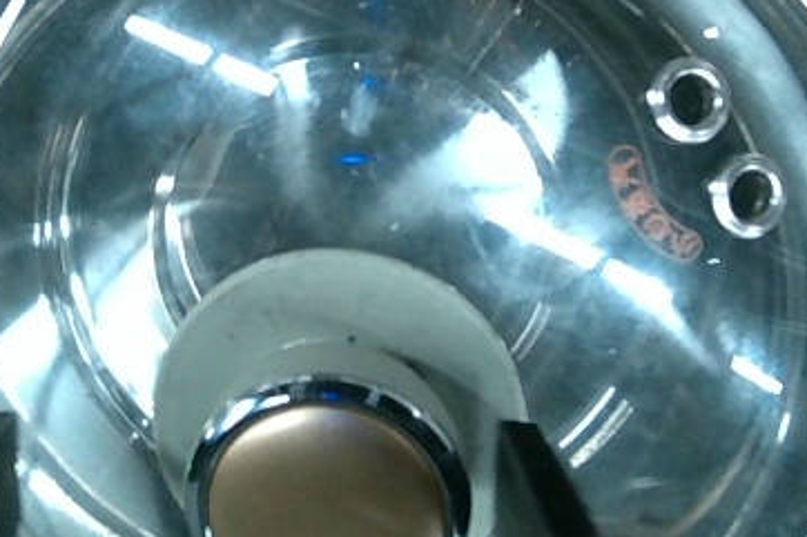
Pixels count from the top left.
How far from the camera would you say the coppery knob is?
(A) 5.6 inches
(B) 4.0 inches
(C) 2.8 inches
(A)

Work out how far left or right the coppery knob is from the claw. [inches]
0.6 inches to the right

